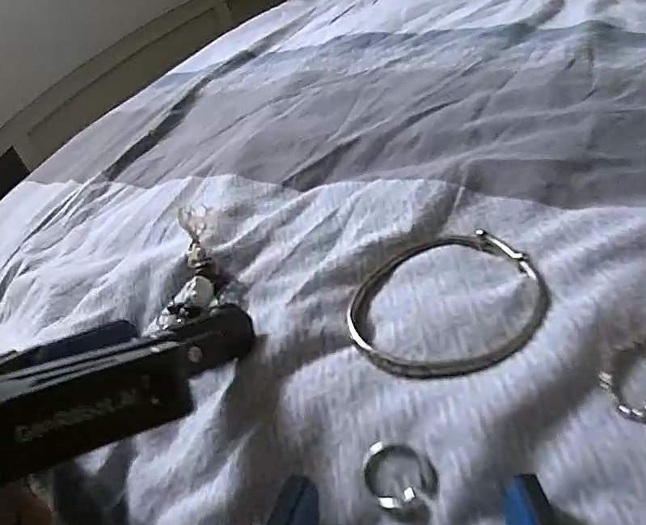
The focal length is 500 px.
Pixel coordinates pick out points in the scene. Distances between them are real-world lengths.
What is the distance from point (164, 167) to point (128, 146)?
0.122m

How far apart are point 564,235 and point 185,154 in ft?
1.011

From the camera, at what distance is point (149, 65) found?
134.0 centimetres

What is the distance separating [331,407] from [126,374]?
2.58 inches

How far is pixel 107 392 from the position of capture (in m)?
0.121

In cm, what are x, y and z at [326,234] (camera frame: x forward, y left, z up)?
(22.6, -0.1, 1.3)

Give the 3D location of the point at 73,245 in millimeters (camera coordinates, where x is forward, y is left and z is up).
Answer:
(354, 195, 21)

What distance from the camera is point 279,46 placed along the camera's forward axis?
58.7 cm

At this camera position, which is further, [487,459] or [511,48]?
[511,48]

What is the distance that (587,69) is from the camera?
273mm

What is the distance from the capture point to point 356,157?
10.76 inches

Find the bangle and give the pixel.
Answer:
(449, 306)

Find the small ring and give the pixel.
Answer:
[400, 479]

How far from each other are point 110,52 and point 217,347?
1.368 meters

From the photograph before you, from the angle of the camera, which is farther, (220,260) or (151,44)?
(151,44)

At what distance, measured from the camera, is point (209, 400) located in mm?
176

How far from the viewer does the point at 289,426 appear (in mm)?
154

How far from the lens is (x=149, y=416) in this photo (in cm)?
12.8

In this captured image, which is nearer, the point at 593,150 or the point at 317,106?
the point at 593,150
